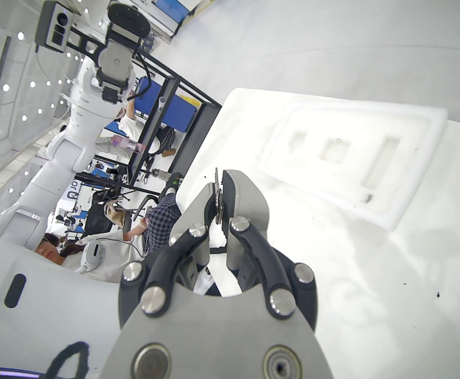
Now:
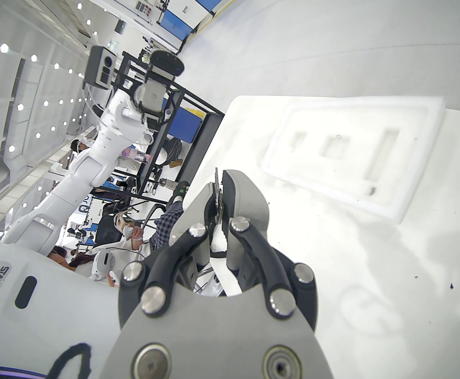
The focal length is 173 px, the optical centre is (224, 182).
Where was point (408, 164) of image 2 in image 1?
[407, 174]
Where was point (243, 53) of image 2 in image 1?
[242, 40]
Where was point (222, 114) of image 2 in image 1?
[219, 105]
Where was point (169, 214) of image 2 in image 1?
[162, 207]
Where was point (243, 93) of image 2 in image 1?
[241, 83]
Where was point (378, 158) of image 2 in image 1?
[377, 166]
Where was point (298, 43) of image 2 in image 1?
[299, 34]
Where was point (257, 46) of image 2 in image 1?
[256, 34]
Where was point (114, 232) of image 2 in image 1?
[104, 220]
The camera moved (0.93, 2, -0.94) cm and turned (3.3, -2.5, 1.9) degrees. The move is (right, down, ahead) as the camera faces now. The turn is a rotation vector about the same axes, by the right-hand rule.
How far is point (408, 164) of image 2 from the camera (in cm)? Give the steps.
Same point in image 1: (407, 174)
Lens distortion: too large to triangulate
Depth by eye: about 24.1 cm
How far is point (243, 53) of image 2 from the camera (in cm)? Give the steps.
Same point in image 1: (242, 40)
Lens distortion: too large to triangulate
Depth by eye: about 205.9 cm
